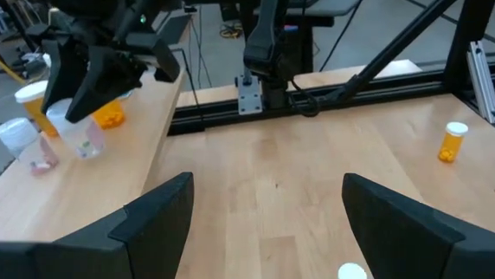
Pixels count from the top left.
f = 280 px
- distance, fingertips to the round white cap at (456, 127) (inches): 16.8
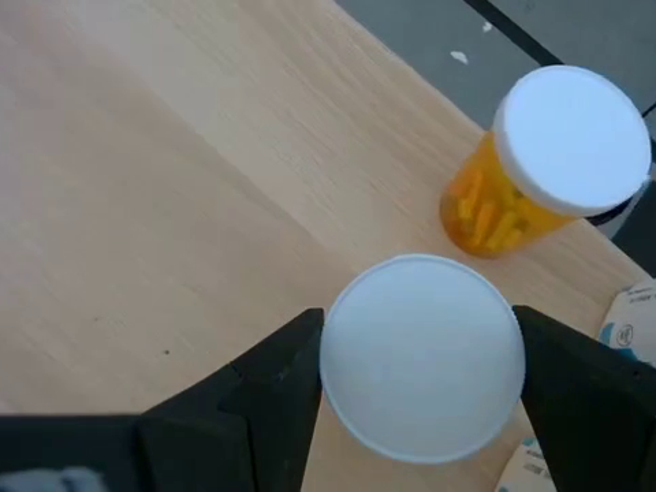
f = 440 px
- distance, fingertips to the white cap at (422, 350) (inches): 0.5
